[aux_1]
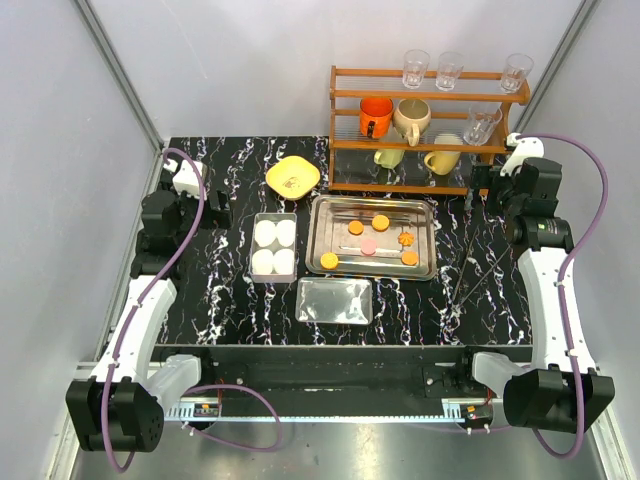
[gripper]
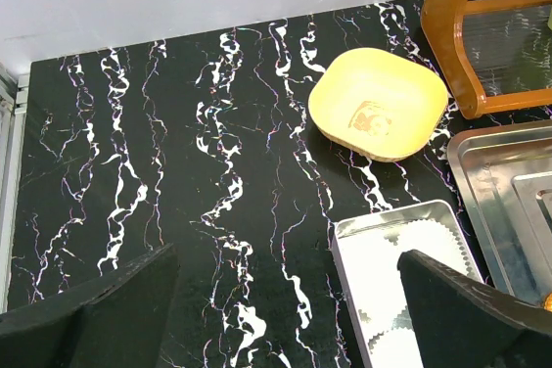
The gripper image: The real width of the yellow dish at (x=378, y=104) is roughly 14.4 centimeters.
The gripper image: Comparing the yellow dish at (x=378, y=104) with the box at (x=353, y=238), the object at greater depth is the yellow dish.
